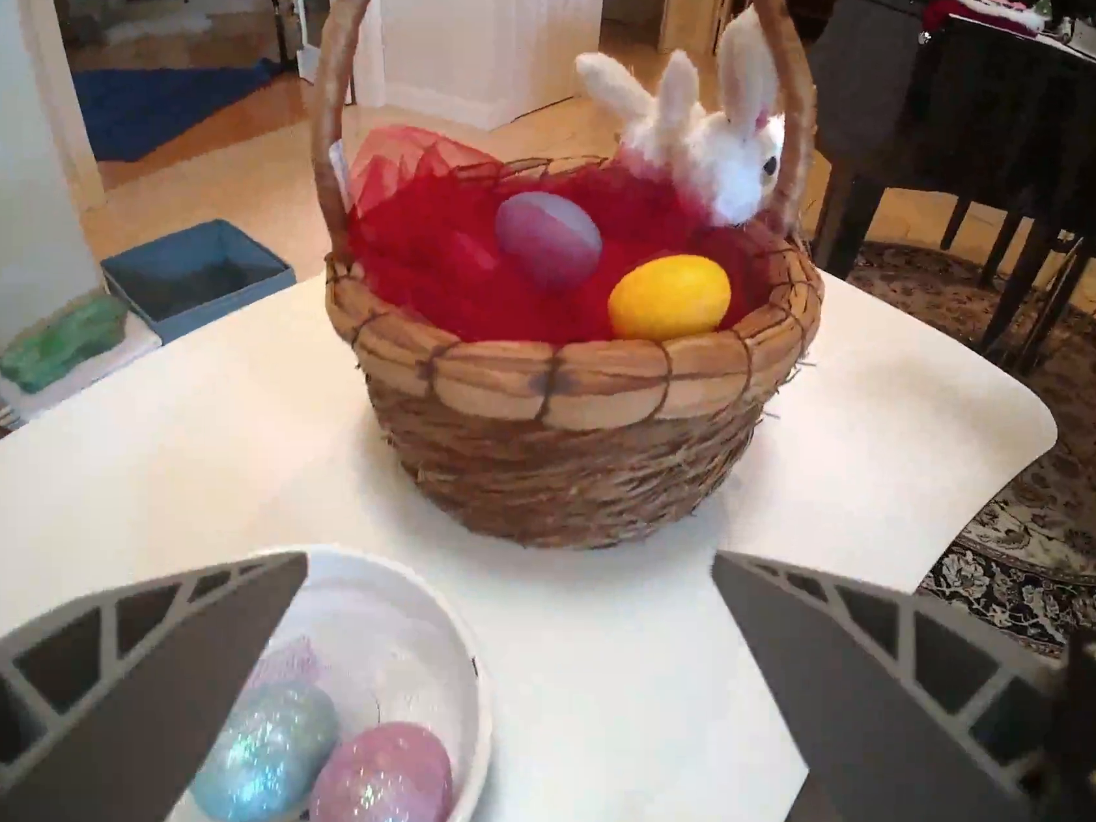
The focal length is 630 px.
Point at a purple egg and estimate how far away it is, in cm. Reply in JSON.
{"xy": [548, 239], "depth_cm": 27.0}
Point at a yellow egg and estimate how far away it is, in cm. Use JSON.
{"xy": [668, 294], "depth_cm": 25.4}
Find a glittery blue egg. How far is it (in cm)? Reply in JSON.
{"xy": [265, 753], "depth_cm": 18.7}
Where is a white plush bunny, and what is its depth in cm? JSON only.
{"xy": [723, 146], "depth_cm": 30.8}
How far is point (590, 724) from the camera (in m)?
0.249
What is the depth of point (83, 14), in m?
4.356
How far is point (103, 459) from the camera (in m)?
0.349
